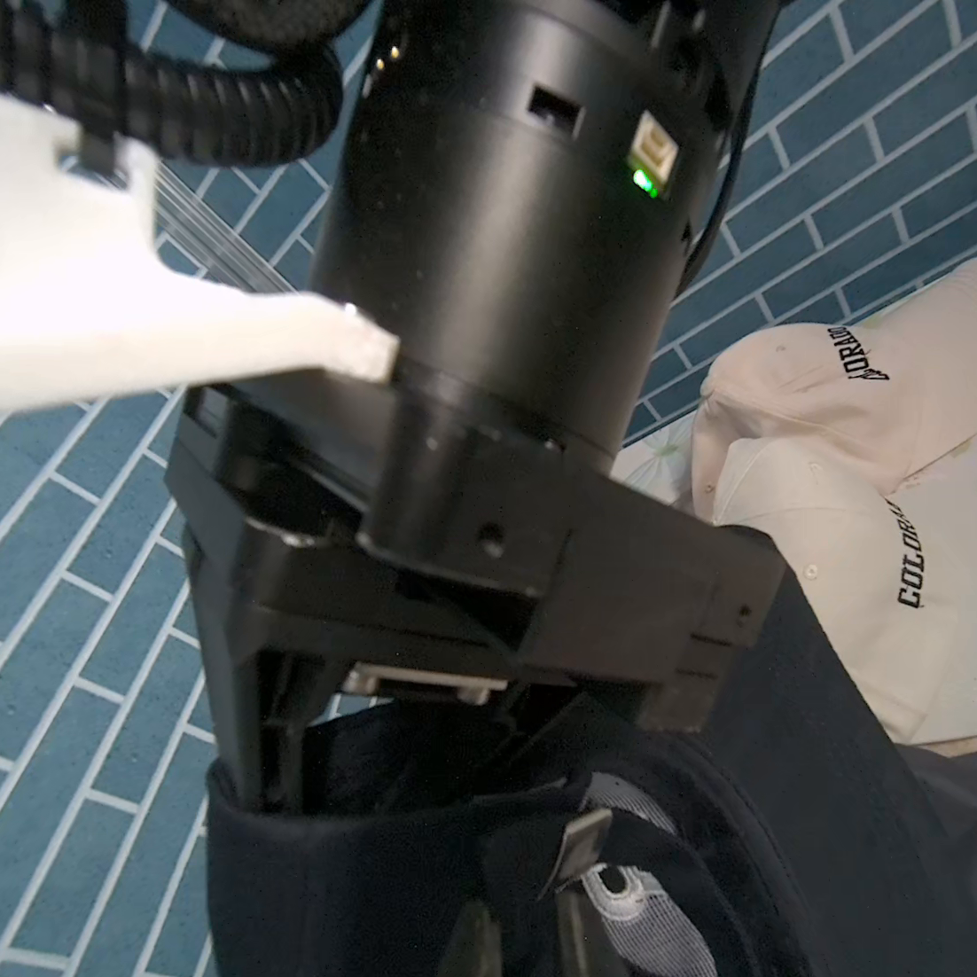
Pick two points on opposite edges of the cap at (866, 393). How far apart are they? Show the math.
Real size ≈ 13.4 cm
Edges: (845, 327), (897, 486)
Apparent size = sqrt((897 - 845)^2 + (486 - 327)^2) = 167 px
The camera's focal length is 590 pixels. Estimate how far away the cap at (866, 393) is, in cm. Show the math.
Depth = focal length * real size / apparent size = 590 * 13.4 / 167 = 47.3 cm
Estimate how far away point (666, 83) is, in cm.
8.3
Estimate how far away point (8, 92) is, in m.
0.07
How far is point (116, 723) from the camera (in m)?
0.44
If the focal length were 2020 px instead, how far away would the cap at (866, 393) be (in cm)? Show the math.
Depth = focal length * real size / apparent size = 2020 * 13.4 / 167 = 162.1 cm
